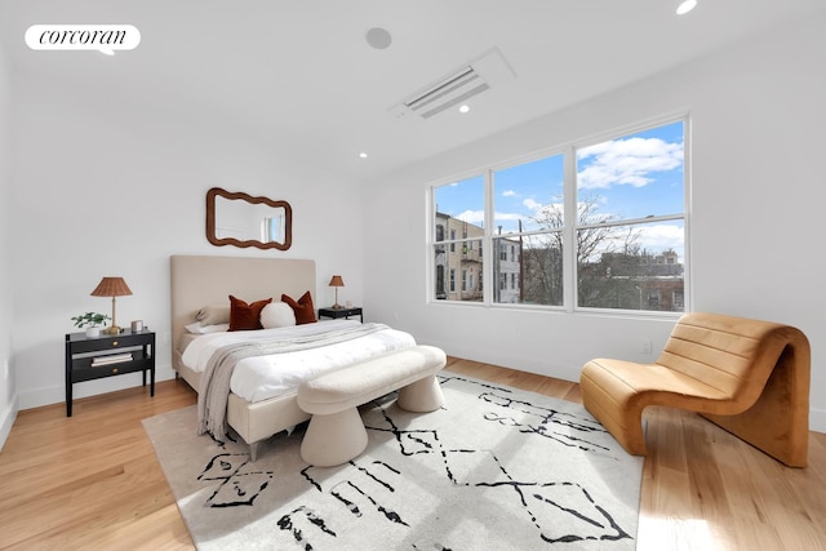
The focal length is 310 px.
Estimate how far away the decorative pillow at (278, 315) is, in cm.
334.4
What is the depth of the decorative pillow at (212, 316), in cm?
332.6
